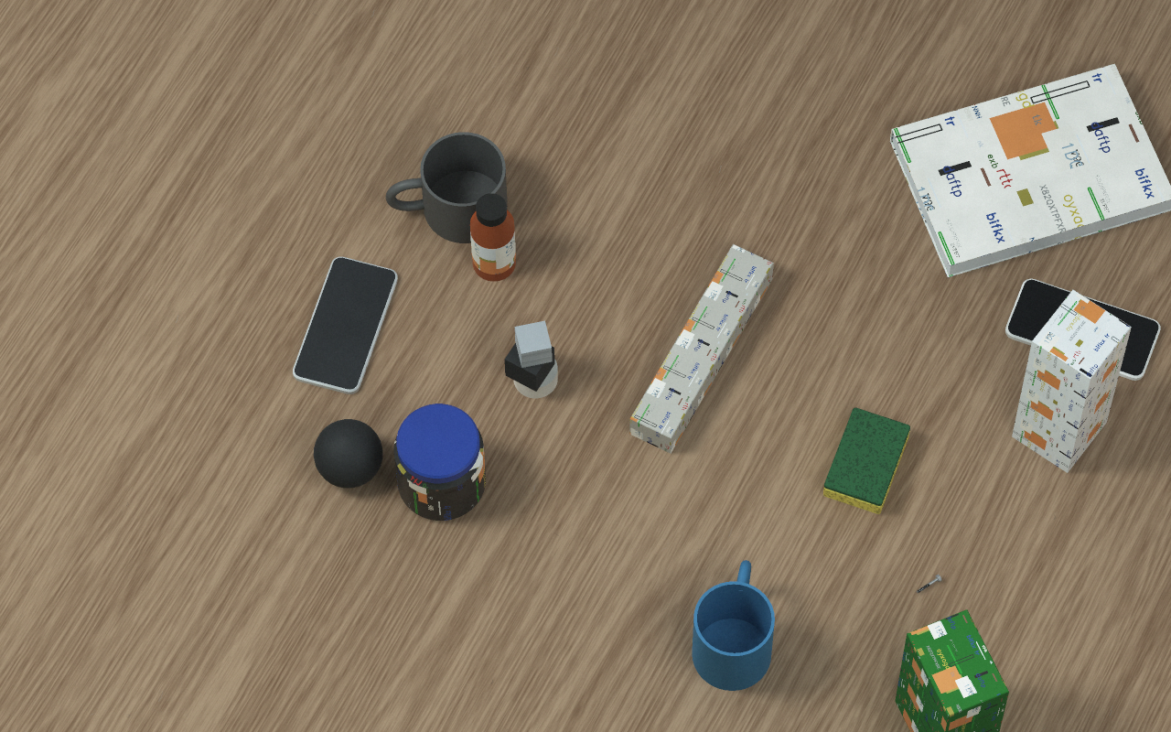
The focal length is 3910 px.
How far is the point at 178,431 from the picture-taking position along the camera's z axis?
3813 millimetres

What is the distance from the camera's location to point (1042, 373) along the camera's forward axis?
3660 mm

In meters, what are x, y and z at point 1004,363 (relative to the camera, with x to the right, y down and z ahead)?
(0.412, -0.002, 3.842)

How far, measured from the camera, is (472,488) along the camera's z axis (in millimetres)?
3729

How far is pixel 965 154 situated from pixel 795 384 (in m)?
0.302

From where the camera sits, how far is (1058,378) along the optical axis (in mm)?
3645

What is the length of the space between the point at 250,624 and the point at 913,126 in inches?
33.00

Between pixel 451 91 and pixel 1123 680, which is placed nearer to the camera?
pixel 1123 680

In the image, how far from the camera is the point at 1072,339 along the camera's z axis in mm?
3623

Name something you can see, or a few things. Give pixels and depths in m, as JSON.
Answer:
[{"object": "phone", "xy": [345, 325], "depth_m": 3.856}, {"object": "jar", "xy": [439, 462], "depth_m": 3.690}]

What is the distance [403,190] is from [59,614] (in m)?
0.539

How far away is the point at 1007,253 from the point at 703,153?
325mm

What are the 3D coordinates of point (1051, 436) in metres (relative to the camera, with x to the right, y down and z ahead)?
(0.447, 0.068, 3.749)

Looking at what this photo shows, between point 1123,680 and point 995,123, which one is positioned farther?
point 995,123

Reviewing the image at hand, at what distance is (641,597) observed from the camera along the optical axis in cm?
373.1

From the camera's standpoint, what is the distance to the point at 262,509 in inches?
148.63

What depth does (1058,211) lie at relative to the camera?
12.759ft
